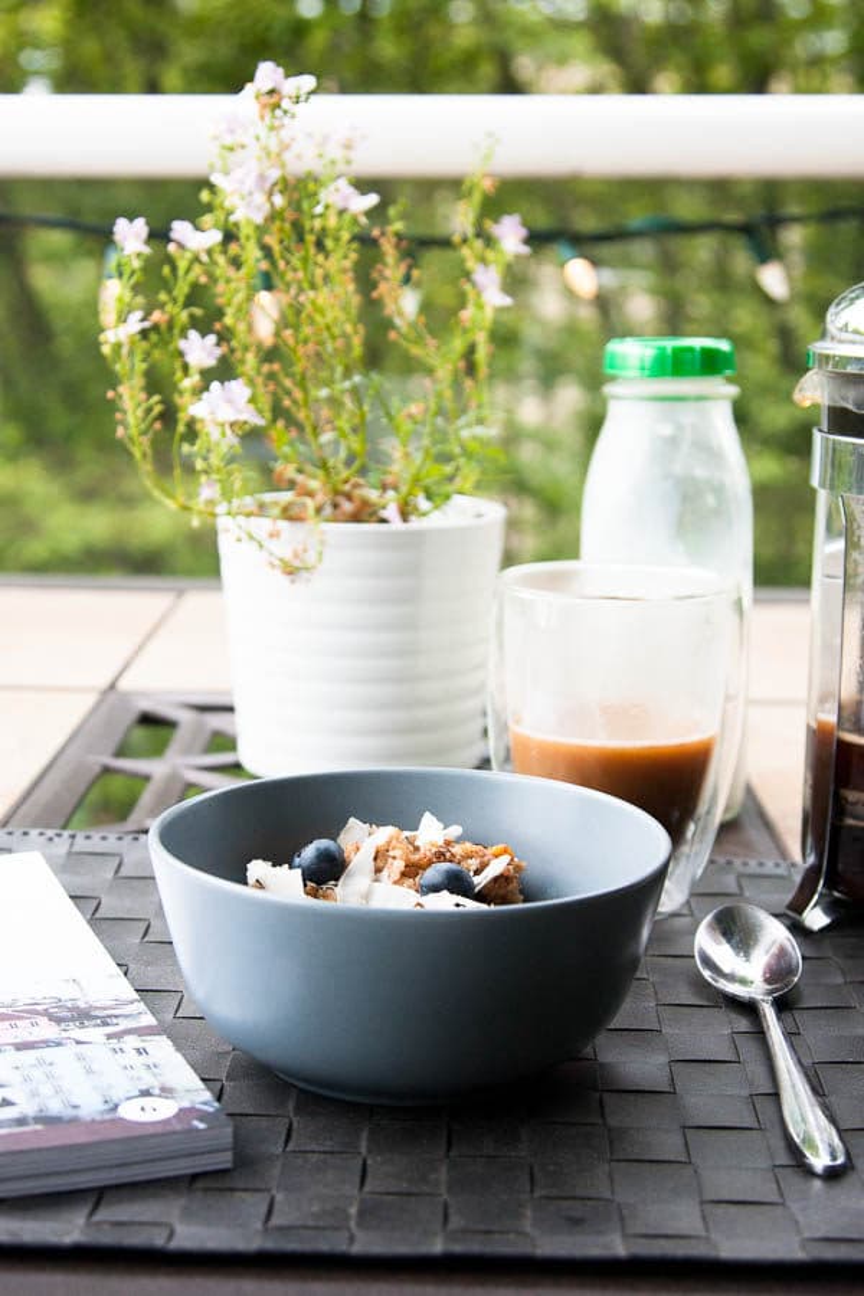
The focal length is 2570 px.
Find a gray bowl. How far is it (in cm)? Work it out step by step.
Pixel: (409, 959)
Edges: (172, 933), (647, 929)
Size in pixels = sqrt((647 - 172)^2 + (933 - 929)^2) = 475 px
Physical size ≈ 14.1 cm
Distance = focal length * physical size / size in pixels = 2570 * 14.1 / 475 = 76.3 cm
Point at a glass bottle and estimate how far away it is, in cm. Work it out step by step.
Pixel: (673, 475)
Edges: (647, 337), (738, 808)
Size in pixels = sqrt((738 - 647)^2 + (808 - 337)^2) = 480 px
Physical size ≈ 19.6 cm
Distance = focal length * physical size / size in pixels = 2570 * 19.6 / 480 = 104.9 cm
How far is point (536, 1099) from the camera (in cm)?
77.9
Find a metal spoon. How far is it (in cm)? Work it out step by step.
Pixel: (761, 979)
Edges: (726, 905), (830, 1172)
Size in pixels = sqrt((830 - 726)^2 + (1172 - 905)^2) = 287 px
Physical size ≈ 9.6 cm
Distance = focal length * physical size / size in pixels = 2570 * 9.6 / 287 = 86.0 cm
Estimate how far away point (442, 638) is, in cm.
106.4
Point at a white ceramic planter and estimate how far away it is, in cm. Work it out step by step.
Pixel: (362, 640)
Edges: (238, 714), (500, 562)
Size in pixels = sqrt((500 - 238)^2 + (714 - 562)^2) = 303 px
Physical size ≈ 12.5 cm
Distance = focal length * physical size / size in pixels = 2570 * 12.5 / 303 = 106.0 cm
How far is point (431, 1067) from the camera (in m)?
0.753
